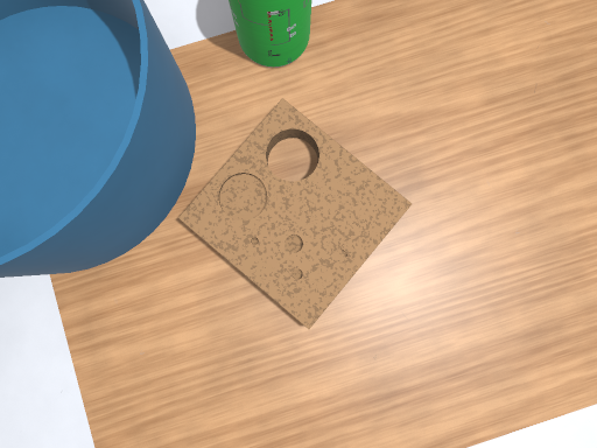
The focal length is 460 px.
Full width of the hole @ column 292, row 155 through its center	1.8 inches
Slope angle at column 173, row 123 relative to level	89 deg
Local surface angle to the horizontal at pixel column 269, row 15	90 deg
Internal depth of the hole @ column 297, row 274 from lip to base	0.2 inches
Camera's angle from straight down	6 deg
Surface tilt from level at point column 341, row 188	0 deg
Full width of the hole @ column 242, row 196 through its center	1.6 inches
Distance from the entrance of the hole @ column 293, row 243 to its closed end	0.2 inches
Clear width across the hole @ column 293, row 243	0.6 inches
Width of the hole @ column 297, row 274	0.4 inches
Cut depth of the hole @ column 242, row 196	0.2 inches
